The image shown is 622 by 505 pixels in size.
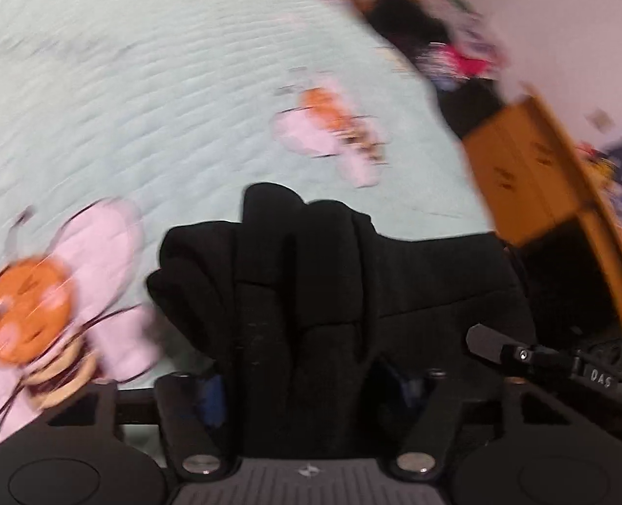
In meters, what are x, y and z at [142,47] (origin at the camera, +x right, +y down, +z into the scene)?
(-0.130, -0.161, 0.228)

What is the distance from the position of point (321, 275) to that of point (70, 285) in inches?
4.28

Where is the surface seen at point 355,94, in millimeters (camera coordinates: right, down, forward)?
(54, -189, 404)

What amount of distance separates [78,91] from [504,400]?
0.844 feet

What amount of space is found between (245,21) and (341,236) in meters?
0.33

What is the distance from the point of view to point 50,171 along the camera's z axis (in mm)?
146

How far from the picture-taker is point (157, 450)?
118 mm

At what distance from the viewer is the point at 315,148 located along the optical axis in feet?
0.96

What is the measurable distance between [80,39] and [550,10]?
75.79 inches

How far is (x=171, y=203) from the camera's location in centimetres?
18.5

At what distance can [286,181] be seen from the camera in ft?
0.83

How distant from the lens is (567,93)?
115.6cm

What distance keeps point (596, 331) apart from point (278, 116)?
1172 millimetres

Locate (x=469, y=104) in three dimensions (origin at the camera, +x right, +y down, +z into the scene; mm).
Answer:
(493, -465, 989)

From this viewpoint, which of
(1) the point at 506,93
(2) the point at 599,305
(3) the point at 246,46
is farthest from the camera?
(1) the point at 506,93

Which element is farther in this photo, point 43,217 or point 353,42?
point 353,42

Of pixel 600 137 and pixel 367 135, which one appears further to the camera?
pixel 600 137

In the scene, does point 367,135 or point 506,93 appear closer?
point 367,135

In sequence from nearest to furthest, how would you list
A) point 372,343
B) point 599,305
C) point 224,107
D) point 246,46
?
point 372,343
point 224,107
point 246,46
point 599,305

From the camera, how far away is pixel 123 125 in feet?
0.62

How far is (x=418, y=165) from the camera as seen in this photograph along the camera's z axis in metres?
0.41

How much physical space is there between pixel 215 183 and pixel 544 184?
3.256 ft

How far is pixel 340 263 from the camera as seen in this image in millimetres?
140
